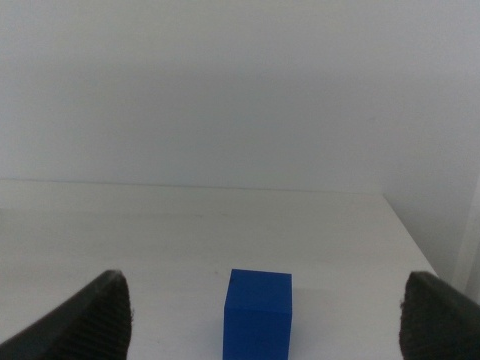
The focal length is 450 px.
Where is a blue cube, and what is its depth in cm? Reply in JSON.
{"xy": [257, 325], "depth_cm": 32.8}
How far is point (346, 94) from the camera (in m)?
0.612
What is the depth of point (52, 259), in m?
0.470
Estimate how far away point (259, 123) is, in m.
0.629
